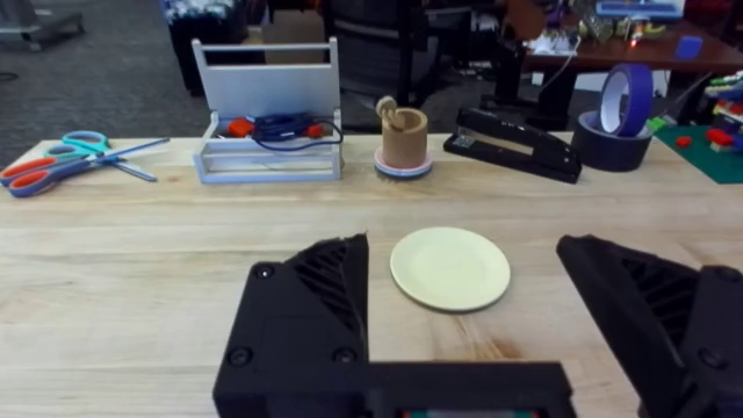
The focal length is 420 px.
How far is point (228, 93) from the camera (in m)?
0.588
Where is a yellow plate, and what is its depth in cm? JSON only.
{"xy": [449, 267], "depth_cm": 41.3}
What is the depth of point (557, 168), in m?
0.548
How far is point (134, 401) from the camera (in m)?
0.313
